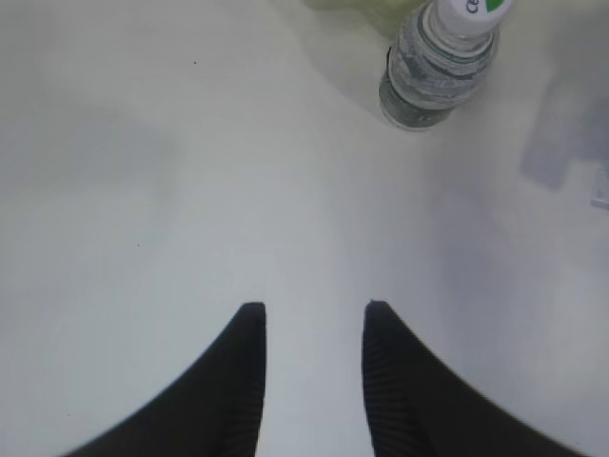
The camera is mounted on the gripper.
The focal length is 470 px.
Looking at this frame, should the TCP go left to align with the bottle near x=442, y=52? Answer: No.
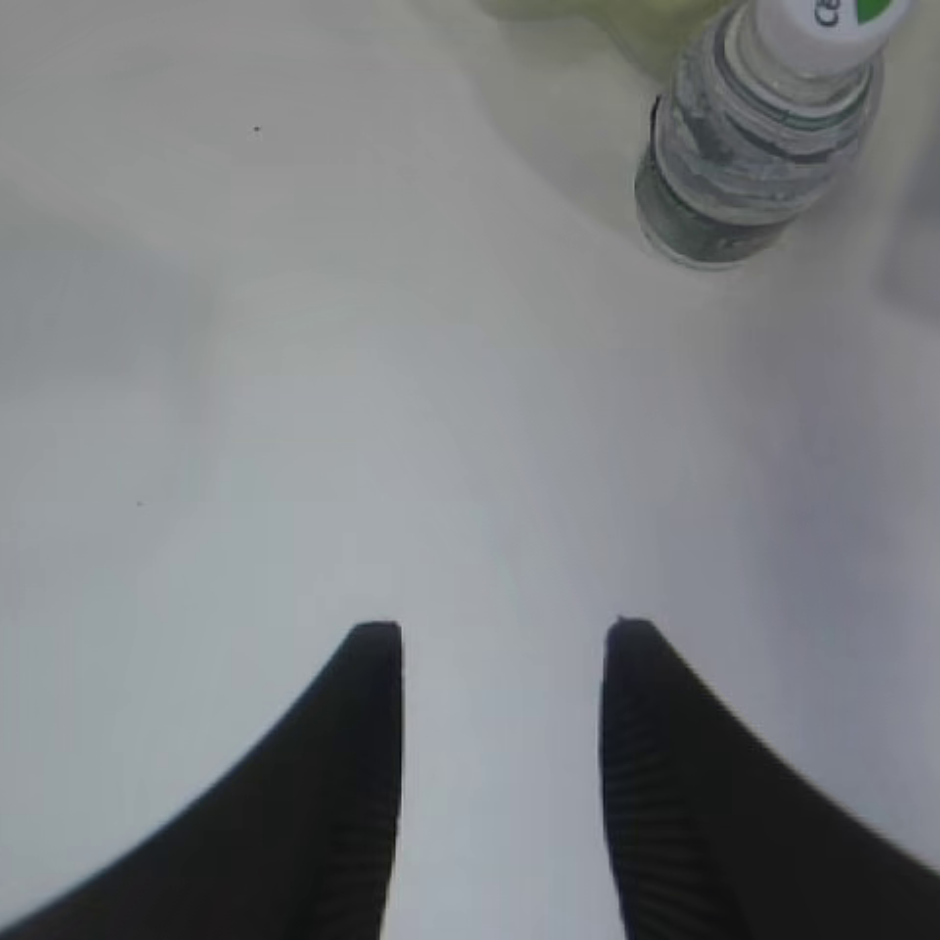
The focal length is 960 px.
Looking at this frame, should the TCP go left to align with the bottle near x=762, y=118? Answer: No.
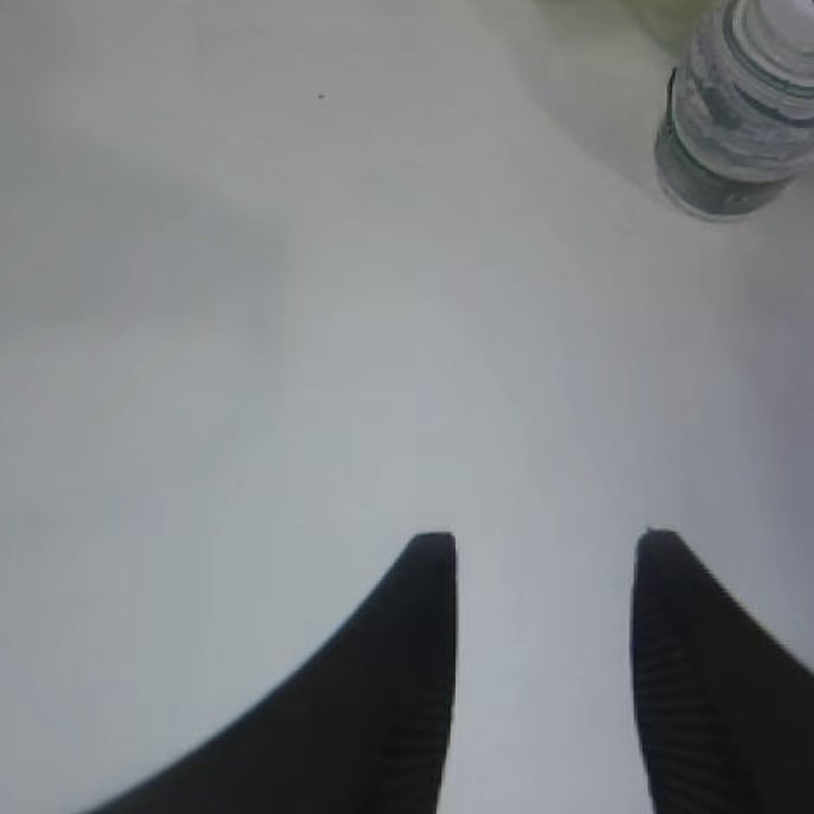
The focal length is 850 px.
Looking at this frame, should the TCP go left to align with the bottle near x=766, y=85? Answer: No.
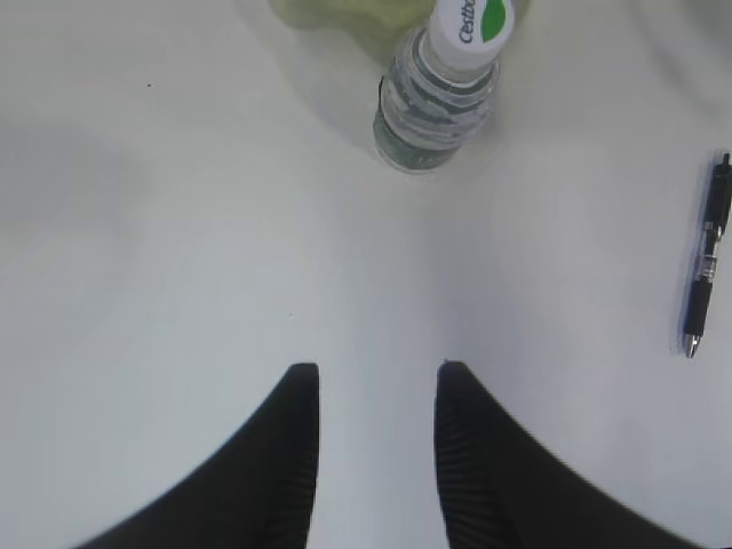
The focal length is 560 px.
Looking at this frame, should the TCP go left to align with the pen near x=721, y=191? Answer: No.
